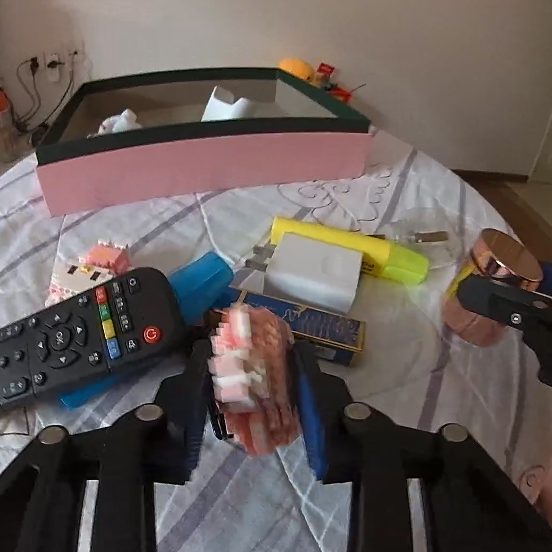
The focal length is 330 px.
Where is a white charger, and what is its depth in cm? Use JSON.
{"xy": [308, 272], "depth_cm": 17.0}
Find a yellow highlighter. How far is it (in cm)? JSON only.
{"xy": [385, 259], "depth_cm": 18.4}
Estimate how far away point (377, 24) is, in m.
1.134
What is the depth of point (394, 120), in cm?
153.7
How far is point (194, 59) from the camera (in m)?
1.104
